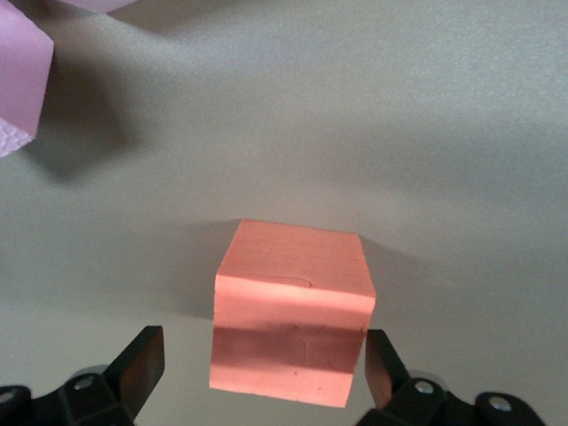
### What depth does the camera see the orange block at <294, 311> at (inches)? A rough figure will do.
It's roughly 5 inches from the lens.

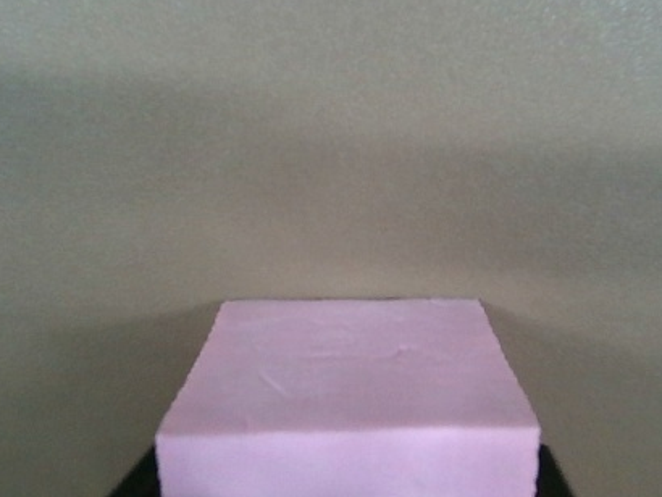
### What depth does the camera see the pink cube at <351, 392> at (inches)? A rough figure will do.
It's roughly 5 inches from the lens.

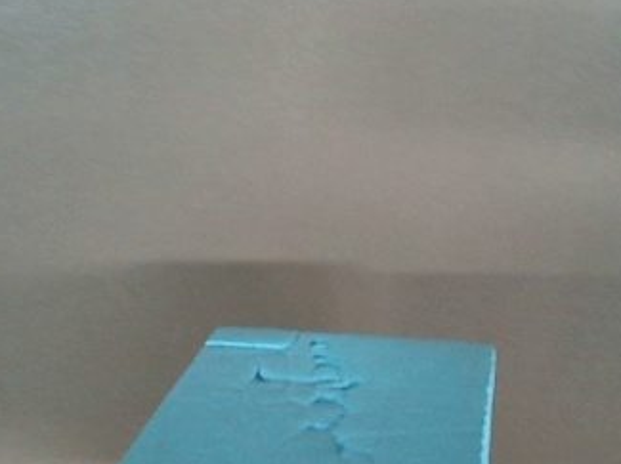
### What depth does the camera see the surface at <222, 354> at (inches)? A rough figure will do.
It's roughly 6 inches from the lens.

